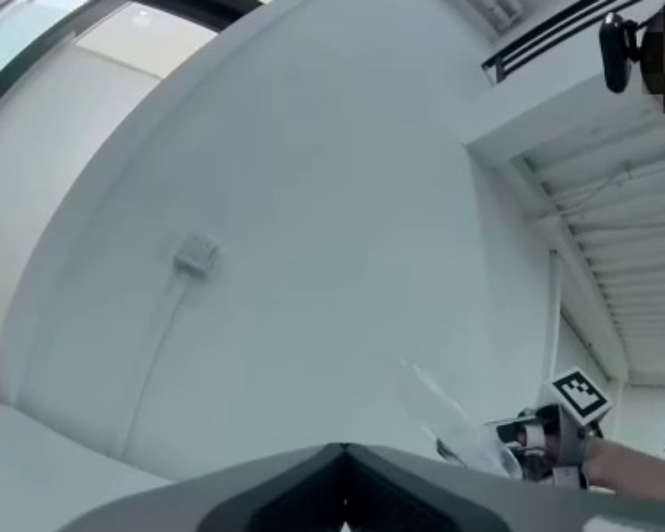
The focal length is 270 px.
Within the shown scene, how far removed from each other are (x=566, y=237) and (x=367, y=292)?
73.44 inches

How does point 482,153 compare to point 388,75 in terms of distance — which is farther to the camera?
point 482,153

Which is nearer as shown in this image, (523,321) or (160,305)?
(160,305)

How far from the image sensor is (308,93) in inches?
37.28

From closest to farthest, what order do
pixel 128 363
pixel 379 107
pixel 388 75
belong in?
pixel 128 363 < pixel 379 107 < pixel 388 75

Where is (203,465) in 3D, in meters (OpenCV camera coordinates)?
(-0.325, 0.477, 0.512)

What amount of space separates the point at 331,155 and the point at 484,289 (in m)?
0.89

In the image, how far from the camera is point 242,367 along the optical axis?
62.6cm

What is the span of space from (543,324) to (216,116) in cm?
200.3

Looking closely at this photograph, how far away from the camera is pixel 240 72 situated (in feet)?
2.76

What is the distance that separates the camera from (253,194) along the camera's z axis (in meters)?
0.76

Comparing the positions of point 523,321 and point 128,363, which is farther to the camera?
point 523,321

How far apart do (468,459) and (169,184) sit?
839mm

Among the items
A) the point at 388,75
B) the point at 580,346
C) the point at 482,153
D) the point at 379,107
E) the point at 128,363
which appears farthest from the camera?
the point at 580,346

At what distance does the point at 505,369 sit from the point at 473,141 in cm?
122.1

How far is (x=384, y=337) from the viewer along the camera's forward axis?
83.7cm

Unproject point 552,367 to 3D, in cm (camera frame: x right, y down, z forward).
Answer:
(141.1, 60.2, 133.4)

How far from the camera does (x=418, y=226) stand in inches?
40.44

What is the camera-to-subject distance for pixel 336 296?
796 millimetres

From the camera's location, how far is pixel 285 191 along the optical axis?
2.639 feet

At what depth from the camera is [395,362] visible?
2.732 ft

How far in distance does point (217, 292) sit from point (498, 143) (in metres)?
1.52

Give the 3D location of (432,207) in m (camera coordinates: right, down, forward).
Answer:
(0.420, -0.256, 1.099)
